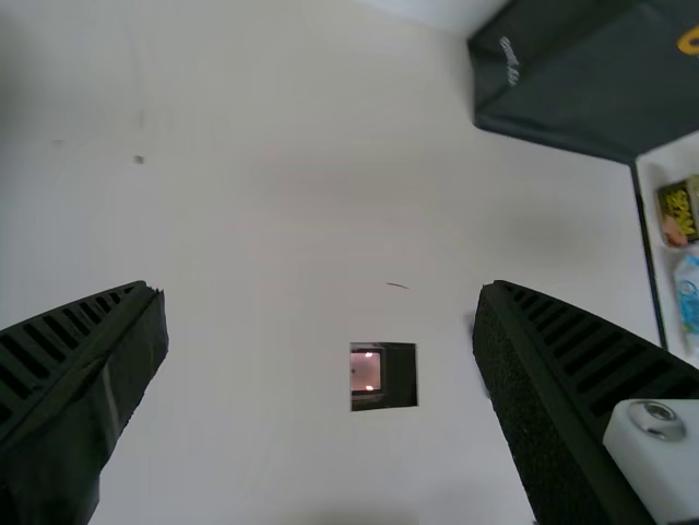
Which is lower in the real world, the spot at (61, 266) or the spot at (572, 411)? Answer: The spot at (61, 266).
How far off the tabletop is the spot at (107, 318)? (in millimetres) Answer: Approx. 261 mm.
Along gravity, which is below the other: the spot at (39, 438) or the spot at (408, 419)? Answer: The spot at (408, 419).
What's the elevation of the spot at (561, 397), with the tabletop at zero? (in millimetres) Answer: Approx. 312 mm.
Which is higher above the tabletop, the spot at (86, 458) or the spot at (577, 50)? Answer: The spot at (86, 458).
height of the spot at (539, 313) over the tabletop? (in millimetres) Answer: Approx. 296 mm.
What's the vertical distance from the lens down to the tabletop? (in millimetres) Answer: Approx. 368 mm.
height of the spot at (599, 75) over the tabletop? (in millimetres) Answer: Approx. 112 mm.
